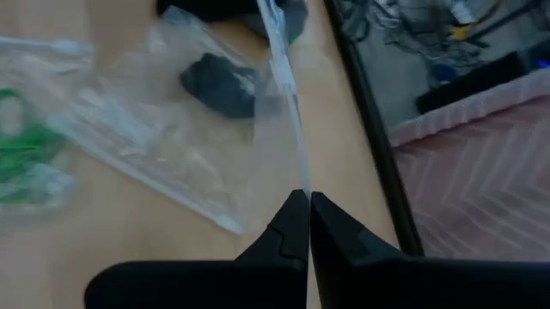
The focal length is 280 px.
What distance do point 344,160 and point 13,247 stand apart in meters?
0.306

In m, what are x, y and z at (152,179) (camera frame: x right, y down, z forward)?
(-0.101, 0.020, 0.225)

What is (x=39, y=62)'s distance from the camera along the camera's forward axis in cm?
20.6

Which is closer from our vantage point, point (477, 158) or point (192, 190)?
point (192, 190)

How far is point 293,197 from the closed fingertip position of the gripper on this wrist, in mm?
13

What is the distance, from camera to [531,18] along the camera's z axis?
2.299 metres

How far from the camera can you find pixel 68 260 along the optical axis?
7.31 inches

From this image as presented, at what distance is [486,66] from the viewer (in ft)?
4.736

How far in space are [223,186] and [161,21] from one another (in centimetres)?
17.0

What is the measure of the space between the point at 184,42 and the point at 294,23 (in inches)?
4.84

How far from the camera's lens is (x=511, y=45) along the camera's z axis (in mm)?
2429

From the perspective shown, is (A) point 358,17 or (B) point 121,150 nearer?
(B) point 121,150

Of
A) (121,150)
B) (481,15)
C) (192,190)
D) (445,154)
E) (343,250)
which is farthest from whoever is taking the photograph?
(481,15)

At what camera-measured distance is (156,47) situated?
258 millimetres

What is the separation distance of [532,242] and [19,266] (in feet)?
3.329

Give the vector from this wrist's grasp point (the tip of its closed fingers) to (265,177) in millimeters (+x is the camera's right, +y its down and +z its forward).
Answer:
(-23, 3, 171)

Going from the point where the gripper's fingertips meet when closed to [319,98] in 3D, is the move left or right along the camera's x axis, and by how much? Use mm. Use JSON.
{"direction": "right", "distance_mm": 42}

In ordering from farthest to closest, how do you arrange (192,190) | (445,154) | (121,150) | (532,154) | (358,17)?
(445,154)
(532,154)
(358,17)
(192,190)
(121,150)

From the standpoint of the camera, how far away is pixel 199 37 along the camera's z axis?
0.280 m

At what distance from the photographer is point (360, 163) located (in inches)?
14.19

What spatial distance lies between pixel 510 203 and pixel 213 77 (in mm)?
878

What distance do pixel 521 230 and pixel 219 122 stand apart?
0.888 m

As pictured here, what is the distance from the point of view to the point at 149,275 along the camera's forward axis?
3.6 centimetres

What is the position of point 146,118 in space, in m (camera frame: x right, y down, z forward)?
(-0.111, -0.032, 0.236)

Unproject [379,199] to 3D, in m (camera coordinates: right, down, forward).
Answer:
(0.132, 0.056, 0.360)

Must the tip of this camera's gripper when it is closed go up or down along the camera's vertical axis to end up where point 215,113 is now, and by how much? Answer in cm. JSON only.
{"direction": "up", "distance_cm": 5.9}

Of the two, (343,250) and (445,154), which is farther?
(445,154)
